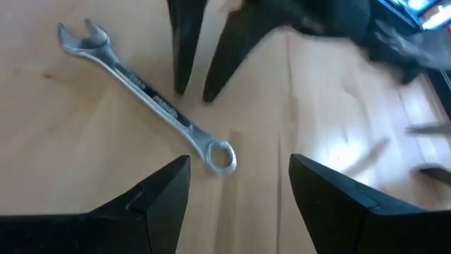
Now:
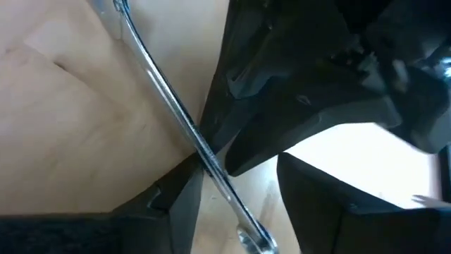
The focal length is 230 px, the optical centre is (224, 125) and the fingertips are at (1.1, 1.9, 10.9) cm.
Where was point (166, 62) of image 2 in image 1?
[133, 63]
